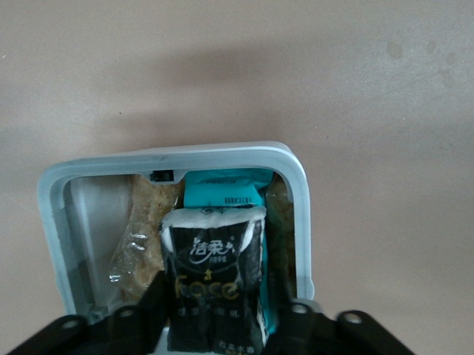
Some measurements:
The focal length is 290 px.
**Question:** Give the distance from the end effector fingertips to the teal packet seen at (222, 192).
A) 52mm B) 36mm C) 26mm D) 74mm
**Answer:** A

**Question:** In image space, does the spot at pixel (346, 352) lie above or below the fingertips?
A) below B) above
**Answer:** A

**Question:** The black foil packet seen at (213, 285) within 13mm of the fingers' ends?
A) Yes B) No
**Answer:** B

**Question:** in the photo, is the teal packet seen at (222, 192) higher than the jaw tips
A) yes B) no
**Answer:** A

